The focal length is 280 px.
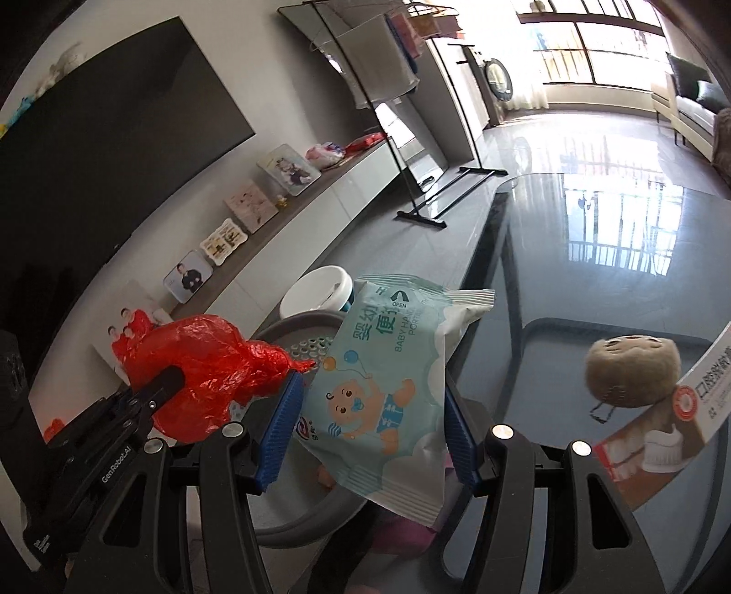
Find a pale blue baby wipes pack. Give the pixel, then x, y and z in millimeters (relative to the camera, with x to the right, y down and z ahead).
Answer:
(389, 389), at (8, 28, 99)

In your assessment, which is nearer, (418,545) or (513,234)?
(418,545)

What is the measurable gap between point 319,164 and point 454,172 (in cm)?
86.1

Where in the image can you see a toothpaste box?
[663,425]

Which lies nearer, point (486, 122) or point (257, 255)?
point (257, 255)

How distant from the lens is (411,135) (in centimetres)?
142.0

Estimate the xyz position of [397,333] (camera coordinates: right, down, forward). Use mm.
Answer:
(12, 8, 107)

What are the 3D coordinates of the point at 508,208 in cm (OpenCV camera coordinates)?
(20.3, -14.8, 34.7)

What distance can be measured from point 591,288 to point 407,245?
1022mm

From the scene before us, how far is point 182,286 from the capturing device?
84.7 cm

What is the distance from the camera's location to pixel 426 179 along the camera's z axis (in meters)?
1.581

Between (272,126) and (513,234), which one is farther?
(272,126)

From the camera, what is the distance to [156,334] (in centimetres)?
15.2

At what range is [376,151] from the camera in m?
1.171

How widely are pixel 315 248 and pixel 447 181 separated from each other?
945 mm

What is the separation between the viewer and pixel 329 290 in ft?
2.765

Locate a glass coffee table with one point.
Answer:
(617, 256)

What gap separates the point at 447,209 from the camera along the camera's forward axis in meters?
1.258

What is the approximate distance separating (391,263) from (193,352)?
1044 millimetres

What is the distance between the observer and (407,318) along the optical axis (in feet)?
0.354
